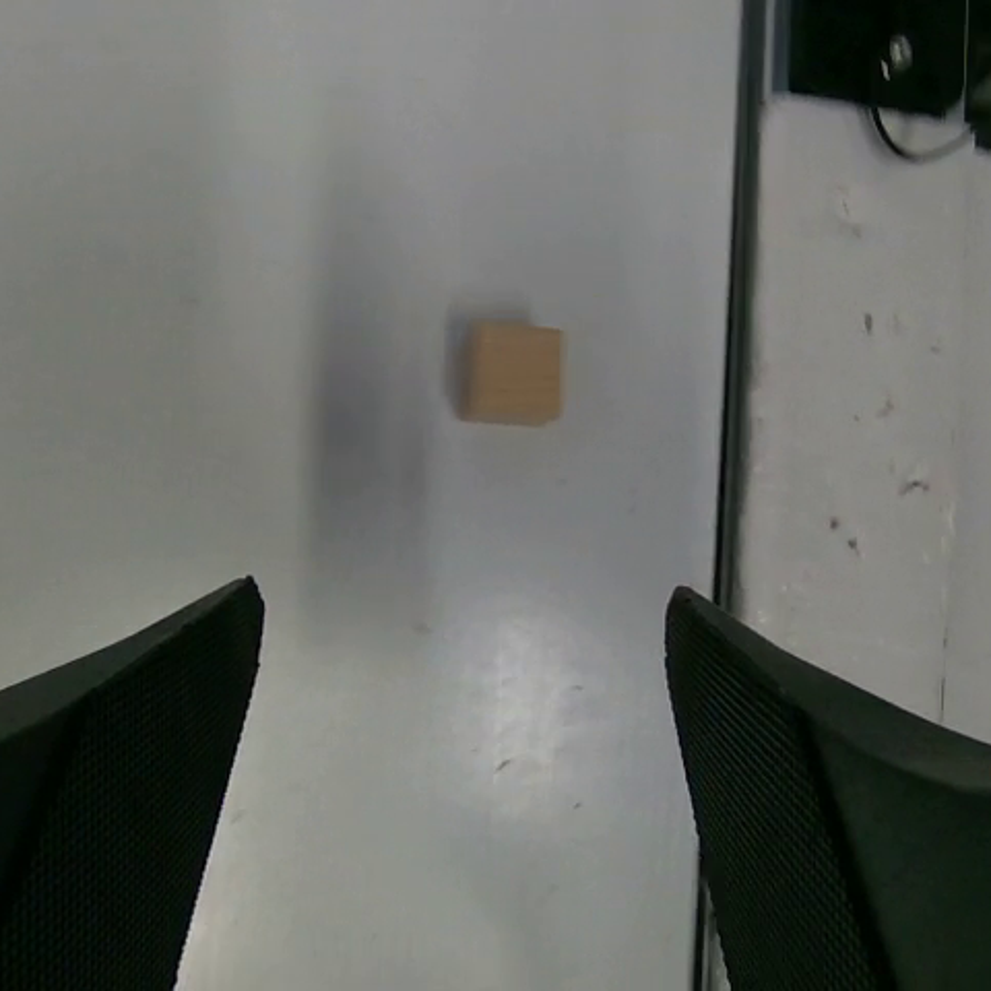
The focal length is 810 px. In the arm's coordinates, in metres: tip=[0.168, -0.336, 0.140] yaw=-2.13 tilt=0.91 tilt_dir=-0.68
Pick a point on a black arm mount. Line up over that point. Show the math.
Black arm mount: pixel (886, 52)
Going straight down, the gripper lands at: (417, 559)
Error right in the image ≈ 0.172 m
Error up in the image ≈ 0.191 m
Image right, in the arm's axes = (cos(yaw), sin(yaw)) = (cos(-2.13), sin(-2.13)) = (-0.531, -0.848)
Image up, in the arm's axes = (-sin(yaw), cos(yaw)) = (0.848, -0.531)
Move = error right × image right + error up × image up = 0.172 × (-0.531, -0.848) + 0.191 × (0.848, -0.531) = (0.071, -0.247) m
Goal = tip + move = (0.168, -0.336) + (0.071, -0.247) = (0.239, -0.583) m
Distance to move = √(0.071² + (-0.247)²) = 0.257 m
Already lined up (within 0.02 m)? 0.257 ≥ 0.02, so no
